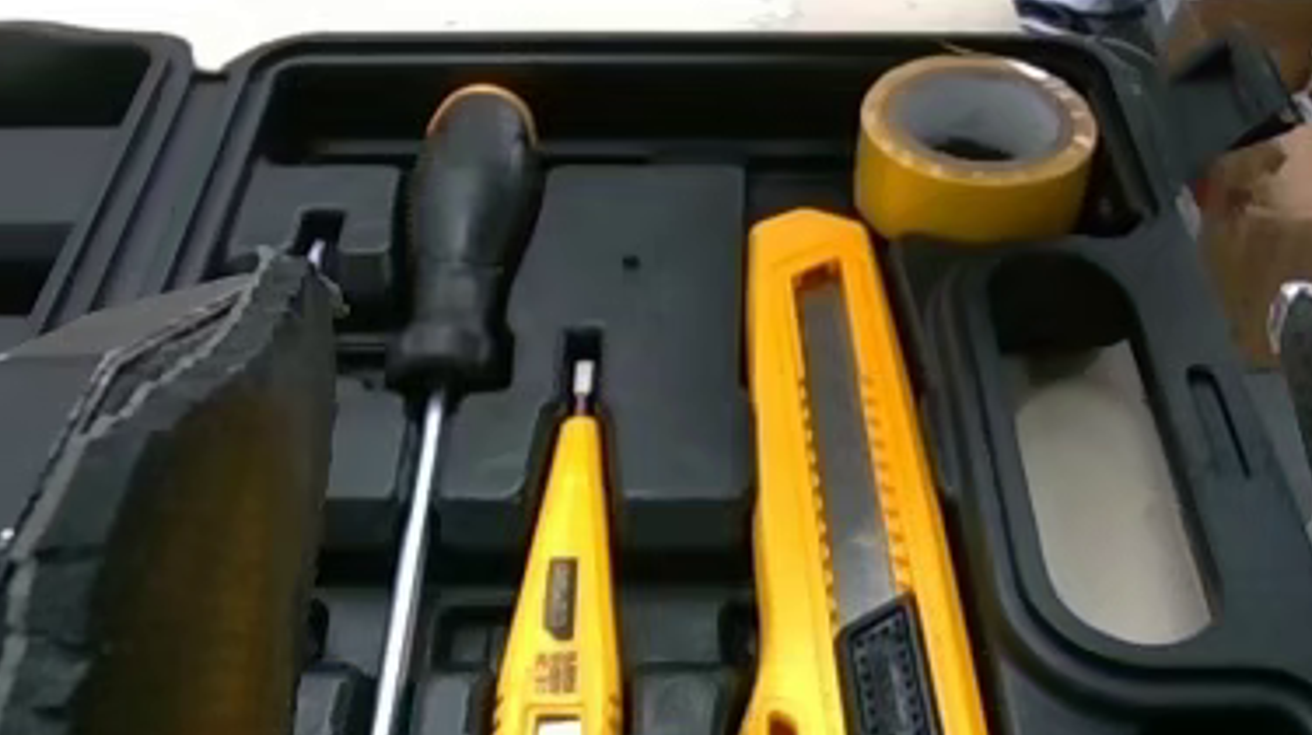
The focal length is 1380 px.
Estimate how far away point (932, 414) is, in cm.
22.9
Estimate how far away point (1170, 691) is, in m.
0.186
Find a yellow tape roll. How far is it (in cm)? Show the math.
Position in the image: (974, 141)
Opposite edges: (862, 148), (1093, 148)
Size in pixels = 1093 − 862 = 231 px
Real size ≈ 4.3 cm
Distance from the camera = focal length × real size ÷ size in pixels = 1380 × 4.3 ÷ 231 = 25.7 cm
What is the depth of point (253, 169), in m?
0.282
